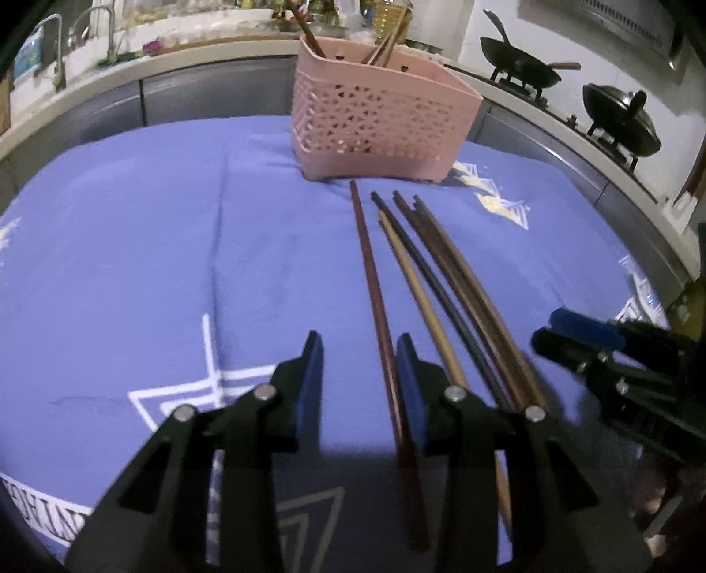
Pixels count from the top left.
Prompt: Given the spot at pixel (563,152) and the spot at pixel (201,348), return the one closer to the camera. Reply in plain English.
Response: Should be the spot at pixel (201,348).

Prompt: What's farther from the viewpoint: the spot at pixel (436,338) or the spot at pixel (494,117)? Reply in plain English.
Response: The spot at pixel (494,117) lies farther out.

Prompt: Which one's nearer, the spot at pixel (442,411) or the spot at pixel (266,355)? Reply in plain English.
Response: The spot at pixel (442,411), it seems.

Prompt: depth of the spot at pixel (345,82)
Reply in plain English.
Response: I'd say 15.4 cm.

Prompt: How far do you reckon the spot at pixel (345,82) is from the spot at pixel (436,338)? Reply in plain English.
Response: Roughly 17.8 cm in a straight line.

